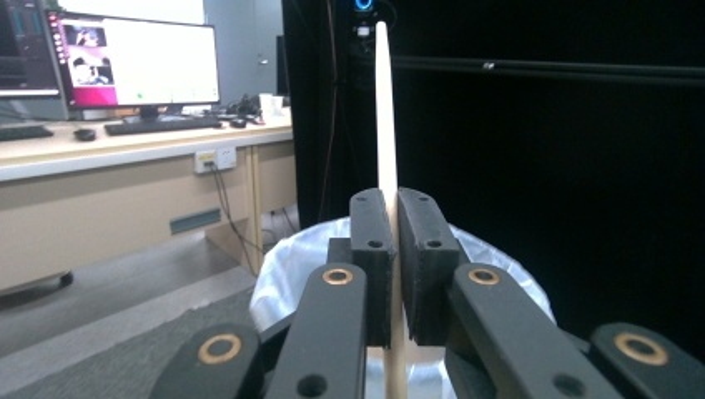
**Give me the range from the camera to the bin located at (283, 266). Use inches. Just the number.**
12.8

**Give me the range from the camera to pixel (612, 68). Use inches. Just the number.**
33.6

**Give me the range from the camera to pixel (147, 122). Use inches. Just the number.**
60.3

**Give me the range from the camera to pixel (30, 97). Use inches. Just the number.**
52.6

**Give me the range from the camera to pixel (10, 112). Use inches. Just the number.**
60.1

